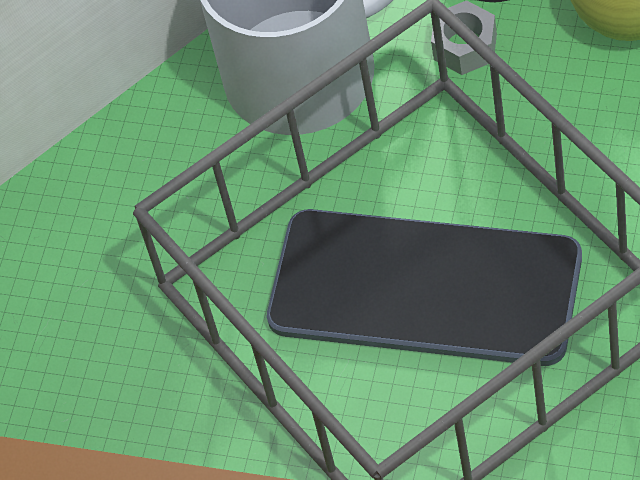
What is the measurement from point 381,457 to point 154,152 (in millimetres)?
223

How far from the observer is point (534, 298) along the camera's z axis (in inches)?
49.73

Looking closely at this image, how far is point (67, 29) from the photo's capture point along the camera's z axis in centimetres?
130.6

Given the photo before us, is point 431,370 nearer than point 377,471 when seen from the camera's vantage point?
No

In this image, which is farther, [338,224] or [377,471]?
[338,224]

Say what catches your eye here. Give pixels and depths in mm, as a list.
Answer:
- phone (423, 285): 1275 mm

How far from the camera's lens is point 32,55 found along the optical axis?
1.299m

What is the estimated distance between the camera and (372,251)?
1290 mm

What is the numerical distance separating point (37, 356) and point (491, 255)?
0.235 metres

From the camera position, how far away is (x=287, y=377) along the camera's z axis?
3.870ft

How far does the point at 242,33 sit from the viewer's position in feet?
4.182

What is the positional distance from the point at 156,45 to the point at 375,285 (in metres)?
0.193

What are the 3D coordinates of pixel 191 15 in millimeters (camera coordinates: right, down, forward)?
(-69, -121, 1371)

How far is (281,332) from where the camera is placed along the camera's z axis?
1275 millimetres

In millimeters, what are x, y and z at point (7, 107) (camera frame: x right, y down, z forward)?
(-161, -68, 1313)

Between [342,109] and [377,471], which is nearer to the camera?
[377,471]

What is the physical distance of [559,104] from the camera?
1.333m

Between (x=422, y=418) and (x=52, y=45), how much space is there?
27.1 cm
